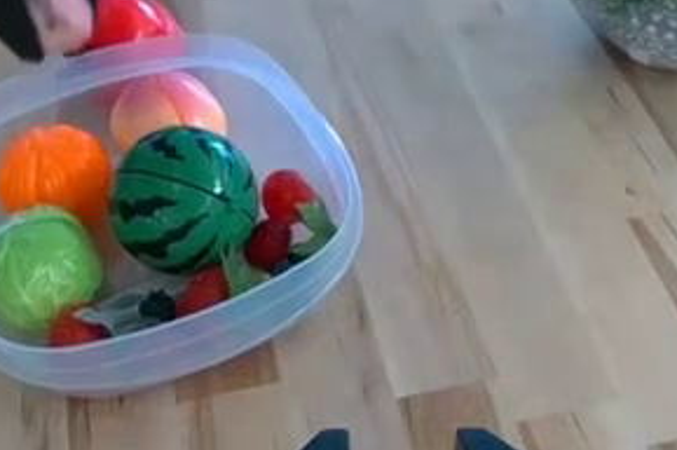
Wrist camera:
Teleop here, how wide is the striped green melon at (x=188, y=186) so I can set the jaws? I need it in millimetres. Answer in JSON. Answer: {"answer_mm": 55}
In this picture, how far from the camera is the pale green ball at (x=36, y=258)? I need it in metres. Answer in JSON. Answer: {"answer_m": 0.295}
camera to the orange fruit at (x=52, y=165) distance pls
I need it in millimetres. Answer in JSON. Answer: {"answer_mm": 322}
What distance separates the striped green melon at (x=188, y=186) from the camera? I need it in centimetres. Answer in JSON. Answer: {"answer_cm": 29.1}
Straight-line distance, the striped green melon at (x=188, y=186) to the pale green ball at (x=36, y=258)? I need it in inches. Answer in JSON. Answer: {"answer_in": 2.6}
